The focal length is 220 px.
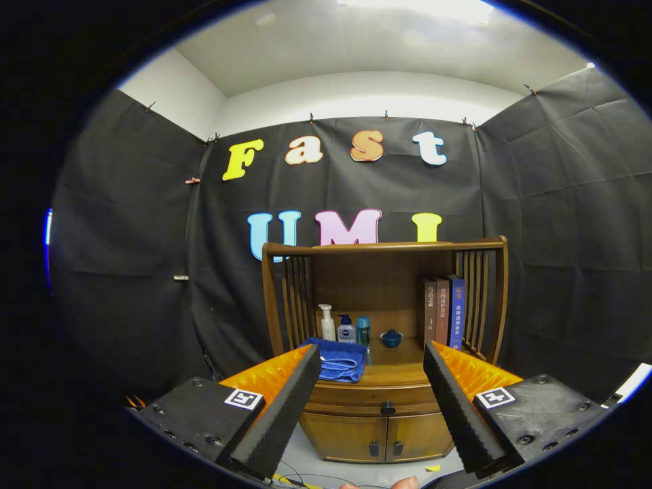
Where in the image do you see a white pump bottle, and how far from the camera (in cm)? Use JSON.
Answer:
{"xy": [327, 323], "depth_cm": 68.2}

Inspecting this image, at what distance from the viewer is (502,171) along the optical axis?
91.6 centimetres

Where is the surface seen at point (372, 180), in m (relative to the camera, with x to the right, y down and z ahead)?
(0.245, -0.413, 1.172)

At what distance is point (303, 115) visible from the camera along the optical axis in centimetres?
138.3

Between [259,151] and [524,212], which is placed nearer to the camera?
[524,212]

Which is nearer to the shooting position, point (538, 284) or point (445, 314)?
point (445, 314)

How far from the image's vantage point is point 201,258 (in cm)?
126.6

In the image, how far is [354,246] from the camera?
1.582ft

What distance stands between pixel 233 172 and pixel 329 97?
3.209 feet

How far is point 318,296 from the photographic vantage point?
0.823 meters

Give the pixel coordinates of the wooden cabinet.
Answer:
[382, 435]

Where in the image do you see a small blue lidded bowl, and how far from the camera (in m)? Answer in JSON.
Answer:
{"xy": [391, 337], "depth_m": 0.647}

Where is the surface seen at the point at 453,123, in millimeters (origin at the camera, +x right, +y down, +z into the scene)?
(829, -1007, 1158)

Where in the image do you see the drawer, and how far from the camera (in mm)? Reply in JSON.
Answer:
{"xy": [378, 399], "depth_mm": 409}

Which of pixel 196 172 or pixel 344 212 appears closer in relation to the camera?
pixel 344 212

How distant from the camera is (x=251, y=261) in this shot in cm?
121.6

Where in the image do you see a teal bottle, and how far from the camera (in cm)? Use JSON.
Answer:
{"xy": [363, 331], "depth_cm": 64.4}

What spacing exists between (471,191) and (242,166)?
1.450 meters

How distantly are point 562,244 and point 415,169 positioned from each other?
91.5cm

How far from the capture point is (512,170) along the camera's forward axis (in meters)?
0.843

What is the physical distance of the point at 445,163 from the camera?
3.669 ft

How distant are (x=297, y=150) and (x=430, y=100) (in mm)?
1127

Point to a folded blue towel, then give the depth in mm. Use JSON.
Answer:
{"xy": [341, 360], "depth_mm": 498}
